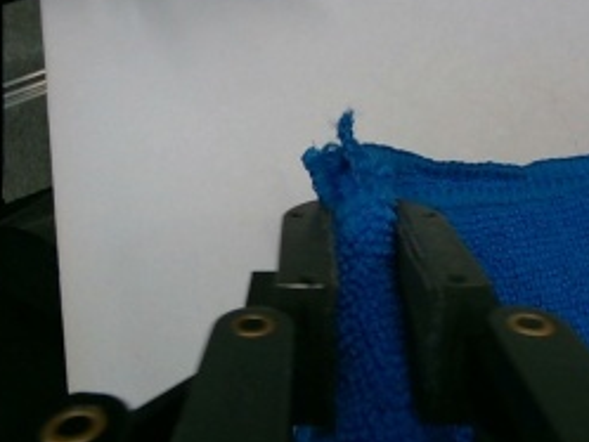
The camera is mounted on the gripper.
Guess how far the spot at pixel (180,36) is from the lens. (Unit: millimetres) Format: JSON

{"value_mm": 224}

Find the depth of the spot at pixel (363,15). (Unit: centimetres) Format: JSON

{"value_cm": 21.2}

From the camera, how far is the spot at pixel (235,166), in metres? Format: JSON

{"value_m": 0.179}

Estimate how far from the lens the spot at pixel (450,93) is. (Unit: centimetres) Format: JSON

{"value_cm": 18.1}

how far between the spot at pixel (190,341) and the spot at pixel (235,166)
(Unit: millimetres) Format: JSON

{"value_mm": 62}

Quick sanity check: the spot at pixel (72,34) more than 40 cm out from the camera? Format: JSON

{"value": false}

